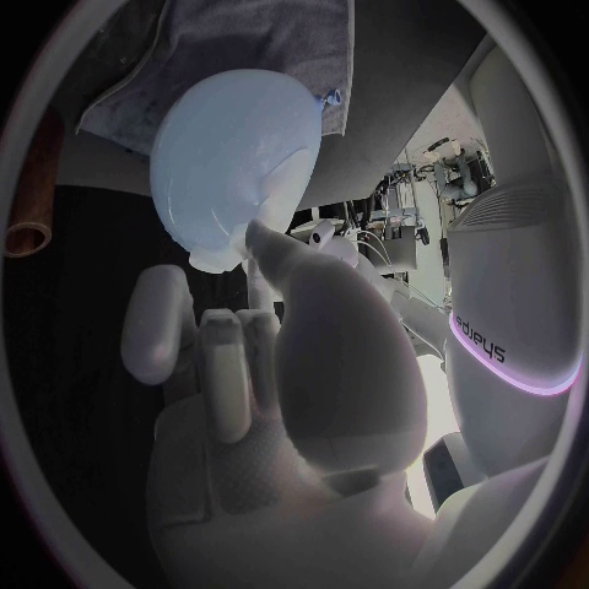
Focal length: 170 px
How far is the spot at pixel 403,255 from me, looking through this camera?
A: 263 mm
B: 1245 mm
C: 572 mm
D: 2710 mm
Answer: B
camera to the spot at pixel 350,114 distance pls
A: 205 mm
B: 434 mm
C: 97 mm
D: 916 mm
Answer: A
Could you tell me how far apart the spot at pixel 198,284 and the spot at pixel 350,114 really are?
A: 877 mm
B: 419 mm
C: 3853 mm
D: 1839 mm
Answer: A
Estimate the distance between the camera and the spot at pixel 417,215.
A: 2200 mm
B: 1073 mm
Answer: B
